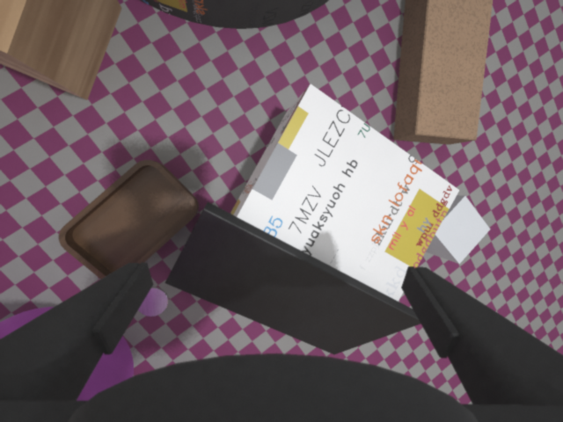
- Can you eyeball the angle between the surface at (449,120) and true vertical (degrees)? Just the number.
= 90
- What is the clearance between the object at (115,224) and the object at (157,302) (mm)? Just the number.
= 14
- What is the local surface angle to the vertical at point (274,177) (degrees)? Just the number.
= 90
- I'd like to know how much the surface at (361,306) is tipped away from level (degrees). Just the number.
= 41
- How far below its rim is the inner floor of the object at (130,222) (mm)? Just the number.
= 8
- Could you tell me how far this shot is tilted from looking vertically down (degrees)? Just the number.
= 14
